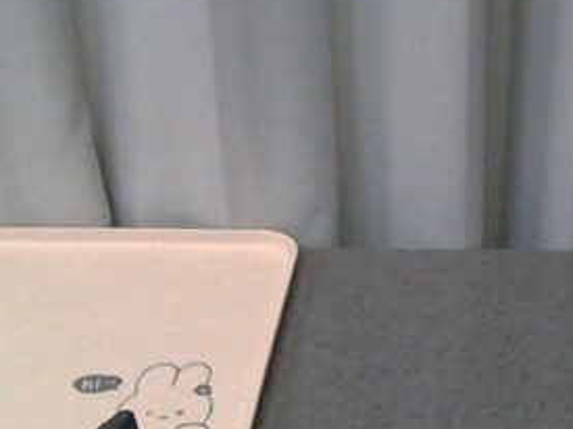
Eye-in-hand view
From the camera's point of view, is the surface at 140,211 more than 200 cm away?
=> No.
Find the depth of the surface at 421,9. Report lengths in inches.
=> 23.7 in.
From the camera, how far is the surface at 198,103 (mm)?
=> 655 mm.
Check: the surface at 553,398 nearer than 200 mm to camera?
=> No.
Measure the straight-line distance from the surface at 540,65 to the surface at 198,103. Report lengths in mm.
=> 265 mm.
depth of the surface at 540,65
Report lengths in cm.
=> 62.8 cm.
